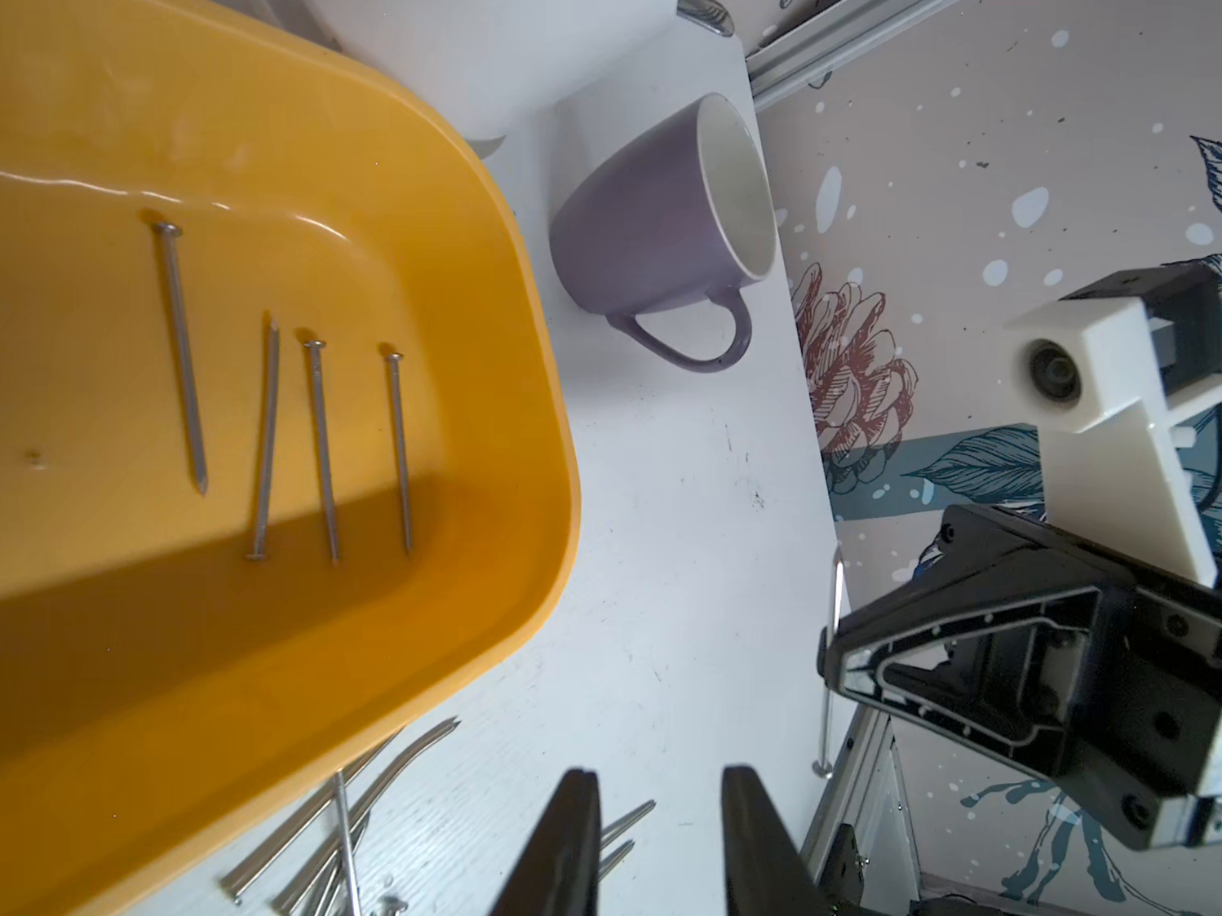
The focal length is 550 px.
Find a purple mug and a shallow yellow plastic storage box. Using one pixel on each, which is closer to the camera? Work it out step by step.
Purple mug: at (662, 229), depth ~ 25.3 cm
Shallow yellow plastic storage box: at (135, 684), depth ~ 14.6 cm
Compare the depths: 14.6 < 25.3
Answer: shallow yellow plastic storage box
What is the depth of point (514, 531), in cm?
20.9
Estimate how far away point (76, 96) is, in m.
0.127
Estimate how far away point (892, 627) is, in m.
0.163
